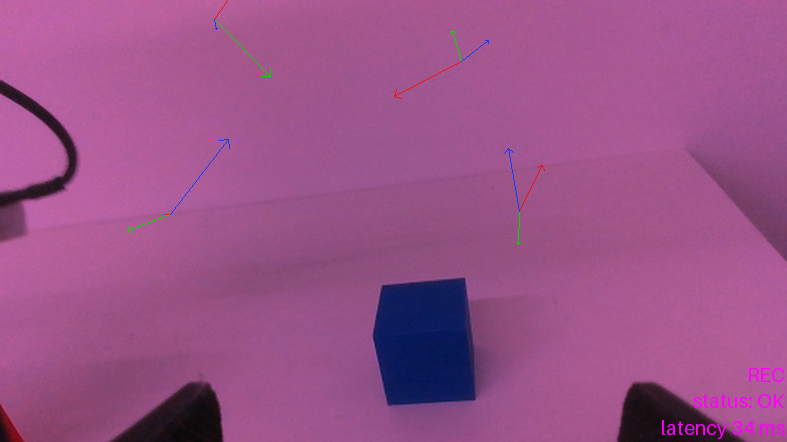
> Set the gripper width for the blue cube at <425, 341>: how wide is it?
~0.050 m
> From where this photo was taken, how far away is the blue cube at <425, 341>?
~0.334 m
